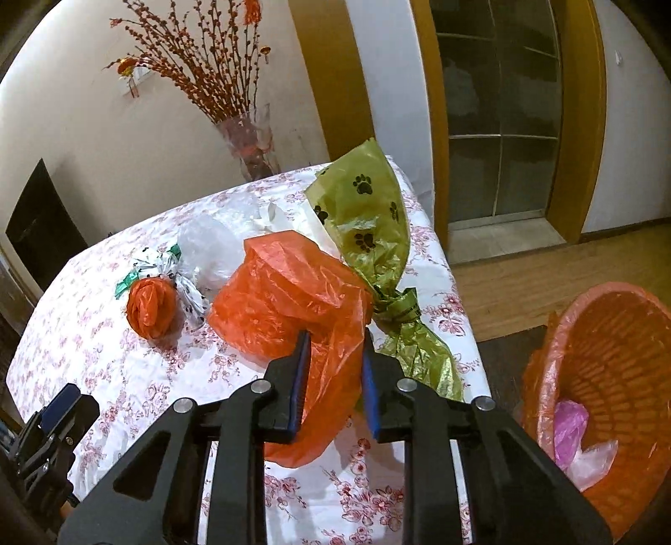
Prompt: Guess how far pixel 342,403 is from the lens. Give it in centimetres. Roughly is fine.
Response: 10 centimetres.

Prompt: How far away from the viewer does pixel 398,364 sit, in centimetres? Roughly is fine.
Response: 9 centimetres.

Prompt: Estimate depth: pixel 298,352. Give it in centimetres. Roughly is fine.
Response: 10 centimetres.

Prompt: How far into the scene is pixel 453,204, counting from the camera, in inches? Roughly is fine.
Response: 50 inches.

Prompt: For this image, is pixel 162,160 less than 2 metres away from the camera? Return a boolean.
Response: True

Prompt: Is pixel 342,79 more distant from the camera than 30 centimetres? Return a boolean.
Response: True

